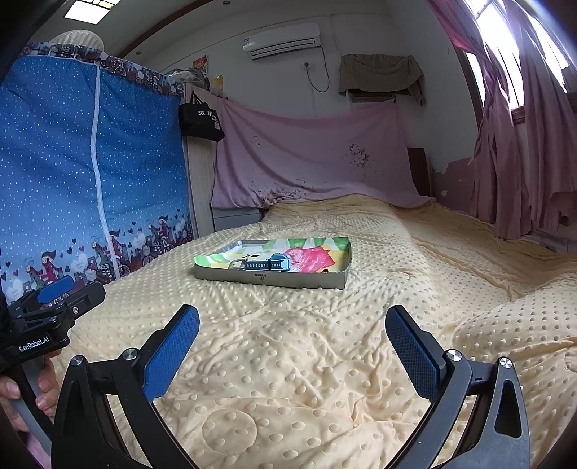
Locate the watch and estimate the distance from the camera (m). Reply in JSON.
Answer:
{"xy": [269, 264], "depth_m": 0.444}

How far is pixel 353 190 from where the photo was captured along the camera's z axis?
1.492 metres

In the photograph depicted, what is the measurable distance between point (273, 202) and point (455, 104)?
5.140 ft

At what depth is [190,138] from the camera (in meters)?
1.477

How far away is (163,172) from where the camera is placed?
3.802ft

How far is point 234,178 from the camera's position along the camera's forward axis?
175.6 centimetres

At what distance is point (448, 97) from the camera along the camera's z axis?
1.014 meters

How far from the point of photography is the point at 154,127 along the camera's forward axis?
3.417 ft

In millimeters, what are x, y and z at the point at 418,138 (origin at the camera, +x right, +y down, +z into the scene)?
(1179, -960, 1620)

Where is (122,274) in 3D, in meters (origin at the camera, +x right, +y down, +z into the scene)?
(-0.819, 0.149, 0.848)

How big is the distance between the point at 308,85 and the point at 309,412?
2318mm

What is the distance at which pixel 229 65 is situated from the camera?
1860 mm

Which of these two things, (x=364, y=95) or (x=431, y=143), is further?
(x=364, y=95)

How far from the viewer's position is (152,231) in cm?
106.9

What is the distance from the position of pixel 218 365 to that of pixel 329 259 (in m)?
0.403

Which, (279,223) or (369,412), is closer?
(369,412)

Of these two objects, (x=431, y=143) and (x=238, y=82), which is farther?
(x=238, y=82)

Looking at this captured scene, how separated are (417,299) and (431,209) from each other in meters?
1.335
